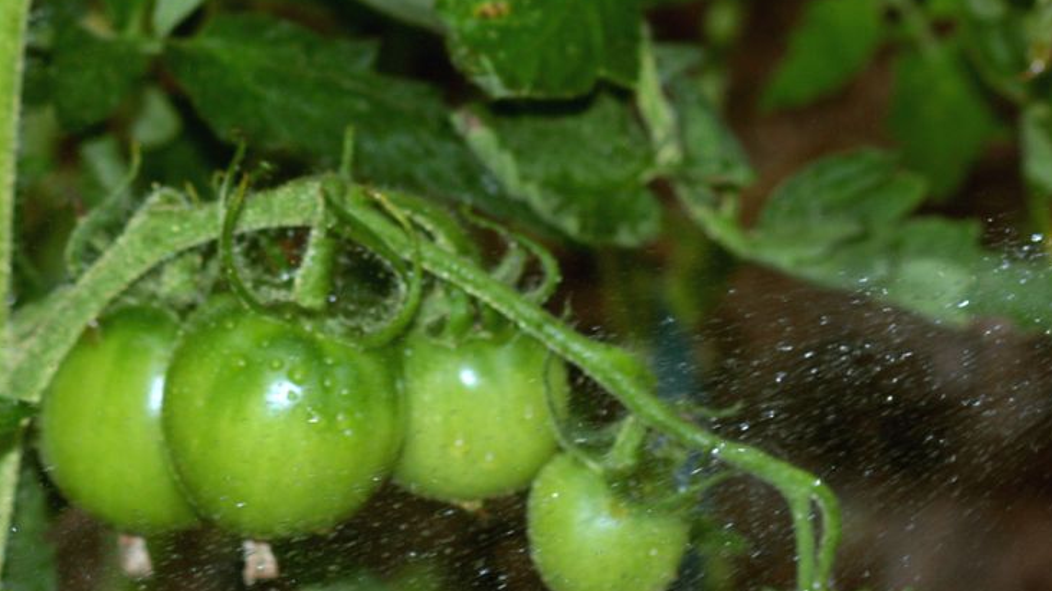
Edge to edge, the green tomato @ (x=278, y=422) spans 1.6 inches.
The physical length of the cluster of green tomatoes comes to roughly 4.4 inches.
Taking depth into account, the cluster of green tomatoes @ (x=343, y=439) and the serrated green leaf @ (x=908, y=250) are 6.6 inches apart.
